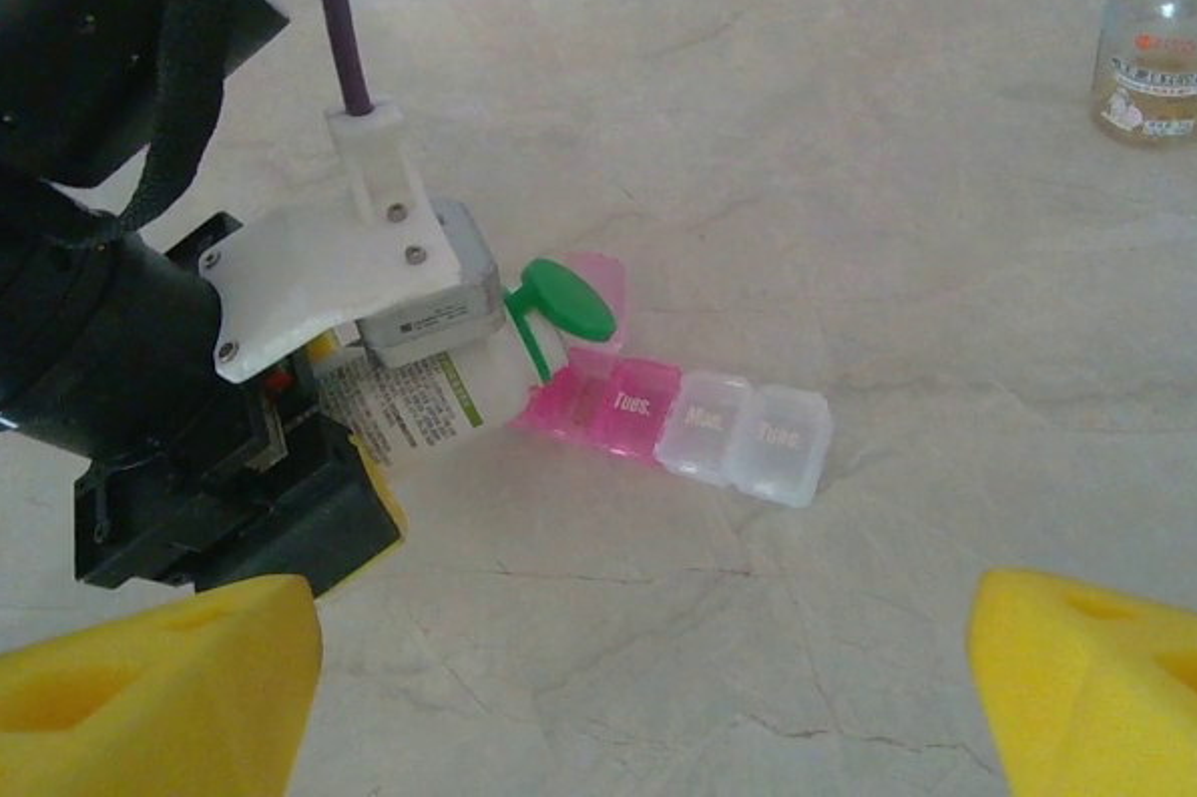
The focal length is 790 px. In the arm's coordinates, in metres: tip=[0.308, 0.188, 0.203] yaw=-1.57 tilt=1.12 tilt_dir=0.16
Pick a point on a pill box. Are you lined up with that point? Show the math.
Pill box: pixel (685, 420)
Where the gripper would land if it went straight down: (831, 784)
Gap right in the picture ≈ -0.033 m
Gap up in the picture ≈ 0.118 m
Picture right, in the arm's axes = (cos(yaw), sin(yaw)) = (cos(-1.57), sin(-1.57)) = (0.001, -1.000)
Picture up, in the arm's axes = (-sin(yaw), cos(yaw)) = (1.000, 0.001)
Move = gap right × picture right + gap up × picture up = -0.033 × (0.001, -1.000) + 0.118 × (1.000, 0.001) = (0.118, 0.033) m
Goal = tip + move = (0.308, 0.188) + (0.118, 0.033) = (0.426, 0.221) m
Length of the move = √(0.118² + 0.033²) = 0.123 m
Lined up (within 0.02 m)? 0.123 ≥ 0.02, so no
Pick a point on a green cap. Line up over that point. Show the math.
Green cap: pixel (565, 300)
Where the gripper would land if it went straight down: (831, 784)
Gap right in the picture ≈ -0.061 m
Gap up in the picture ≈ 0.144 m
Picture right, in the arm's axes = (cos(yaw), sin(yaw)) = (cos(-1.57), sin(-1.57)) = (0.001, -1.000)
Picture up, in the arm's axes = (-sin(yaw), cos(yaw)) = (1.000, 0.001)
Move = gap right × picture right + gap up × picture up = -0.061 × (0.001, -1.000) + 0.144 × (1.000, 0.001) = (0.144, 0.061) m
Goal = tip + move = (0.308, 0.188) + (0.144, 0.061) = (0.452, 0.249) m
Length of the move = √(0.144² + 0.061²) = 0.156 m
Lined up before the move (within 0.02 m)? 0.156 ≥ 0.02, so no
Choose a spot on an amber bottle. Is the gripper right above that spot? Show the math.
Amber bottle: pixel (1177, 5)
Where the gripper would land if it went straight down: (831, 784)
Gap right in the picture ≈ 0.161 m
Gap up in the picture ≈ 0.219 m
Picture right, in the arm's axes = (cos(yaw), sin(yaw)) = (cos(-1.57), sin(-1.57)) = (0.001, -1.000)
Picture up, in the arm's axes = (-sin(yaw), cos(yaw)) = (1.000, 0.001)
Move = gap right × picture right + gap up × picture up = 0.161 × (0.001, -1.000) + 0.219 × (1.000, 0.001) = (0.219, -0.161) m
Goal = tip + move = (0.308, 0.188) + (0.219, -0.161) = (0.527, 0.027) m
Length of the move = √(0.219² + (-0.161)²) = 0.272 m
Lined up (within 0.02 m)? 0.272 ≥ 0.02, so no
